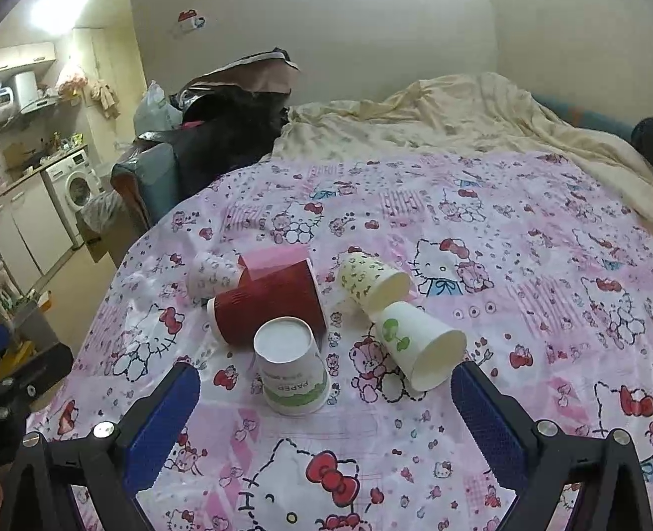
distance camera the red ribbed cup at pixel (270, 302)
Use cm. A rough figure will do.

32 cm

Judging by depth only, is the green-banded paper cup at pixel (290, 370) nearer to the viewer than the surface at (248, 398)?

Yes

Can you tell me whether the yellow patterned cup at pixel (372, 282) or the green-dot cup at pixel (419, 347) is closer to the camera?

The green-dot cup

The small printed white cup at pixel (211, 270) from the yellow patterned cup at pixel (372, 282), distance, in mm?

212 mm

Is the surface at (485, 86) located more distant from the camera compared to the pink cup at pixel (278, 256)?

Yes

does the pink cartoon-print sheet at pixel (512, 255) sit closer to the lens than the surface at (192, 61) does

Yes

